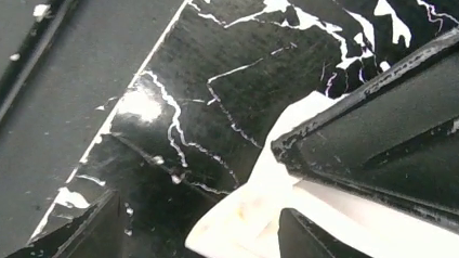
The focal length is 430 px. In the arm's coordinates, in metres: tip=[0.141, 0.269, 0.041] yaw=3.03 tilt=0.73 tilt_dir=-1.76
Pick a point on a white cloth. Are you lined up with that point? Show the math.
White cloth: at (235, 234)
Spot straight below the gripper: (193, 195)
Offset right in the image ≈ 0.018 m
Offset up in the image ≈ -0.018 m
Image right, in the arm's axes = (cos(yaw), sin(yaw)) = (cos(3.03), sin(3.03)) = (-0.994, 0.111)
Image up, in the arm's axes = (-sin(yaw), cos(yaw)) = (-0.111, -0.994)
Move = offset right × image right + offset up × image up = 0.018 × (-0.994, 0.111) + (-0.018) × (-0.111, -0.994) = (-0.016, 0.020) m
New position = tip + move = (0.141, 0.269) + (-0.016, 0.020) = (0.125, 0.289) m
Distance to move = √((-0.016)² + 0.020²) = 0.026 m
Lined up (within 0.02 m)? 0.026 ≥ 0.02, so no
